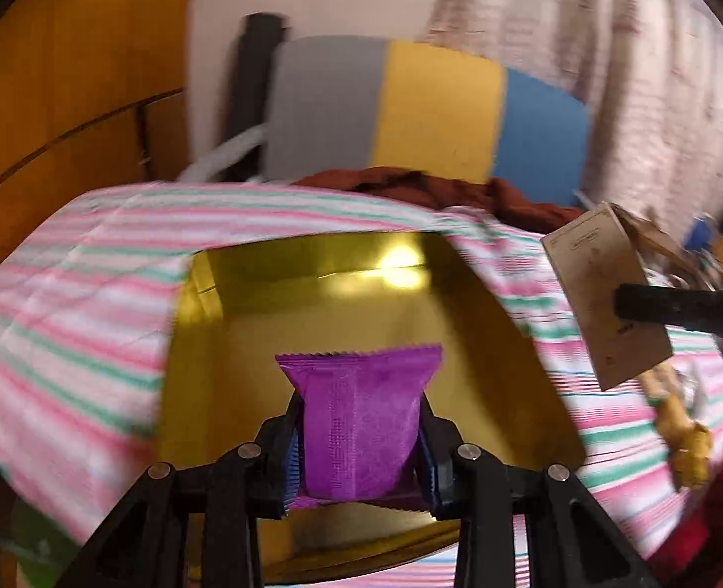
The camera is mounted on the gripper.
The distance separating the purple crinkle-edged foil snack packet @ x=360, y=421 and the shiny gold open-topped box @ x=505, y=361 is roughly 8.0 inches.
Looking through the camera, the shiny gold open-topped box @ x=505, y=361 is about 9.6 inches away.
Along the camera's viewing axis, the purple crinkle-edged foil snack packet @ x=360, y=421 is 3.4 inches out.
Measured from the camera, point x=150, y=452 is 6.6 inches away.
